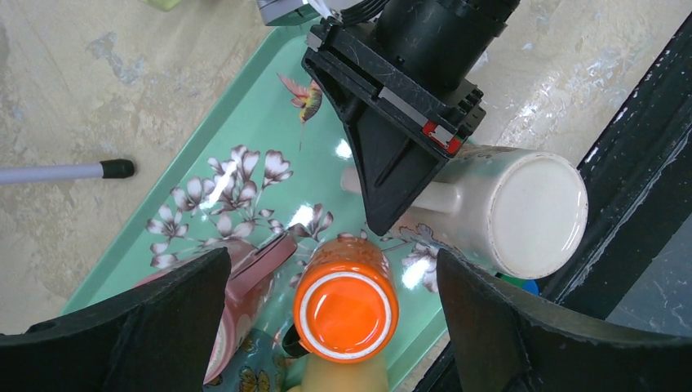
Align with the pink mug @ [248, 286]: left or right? Left
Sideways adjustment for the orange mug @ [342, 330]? Right: 1 mm
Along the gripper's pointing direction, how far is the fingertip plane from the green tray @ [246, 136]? 193 mm
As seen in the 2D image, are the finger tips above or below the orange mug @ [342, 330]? Above
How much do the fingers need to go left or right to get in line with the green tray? Left: 95 mm
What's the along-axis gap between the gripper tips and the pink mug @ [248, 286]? 46 mm
